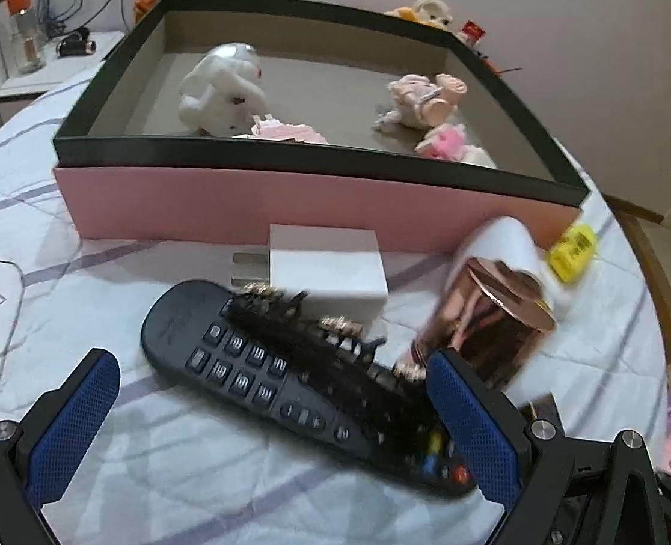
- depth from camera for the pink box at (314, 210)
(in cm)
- 15.9 cm.
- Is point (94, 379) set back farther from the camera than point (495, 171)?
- Nope.
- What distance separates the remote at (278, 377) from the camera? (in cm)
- 12.8 cm.
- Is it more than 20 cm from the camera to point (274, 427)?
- Nope.
